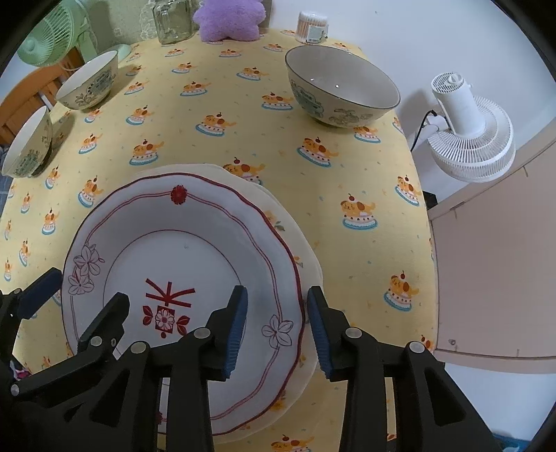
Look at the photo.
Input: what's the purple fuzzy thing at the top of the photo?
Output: a stuffed toy
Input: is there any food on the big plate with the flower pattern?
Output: no, it's empty
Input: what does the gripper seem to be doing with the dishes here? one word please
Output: stacking
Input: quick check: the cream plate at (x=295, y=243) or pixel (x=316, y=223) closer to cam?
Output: the cream plate at (x=295, y=243)
